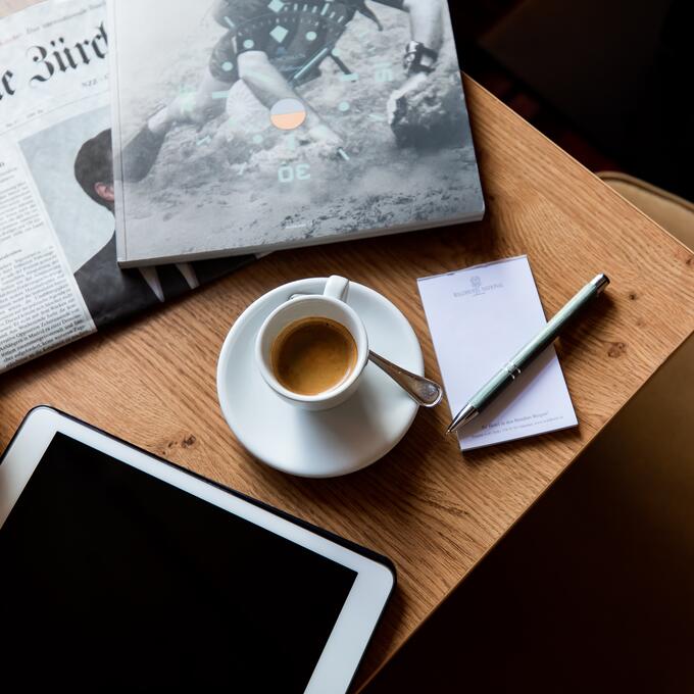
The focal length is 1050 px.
Query: longest dimension the mint green pen
Result: 134 mm
Query: Give me the width of the white espresso cup, please.
Result: 63 mm
Query: I'm wondering whether the white notepad is less wide than 100 mm.
Result: yes
Query: Edge to edge, how wide is the white saucer?
Result: 120 mm
Query: What length does the metal teaspoon have?
Result: 106 mm
Query: How long is the white notepad please?
Result: 108 mm
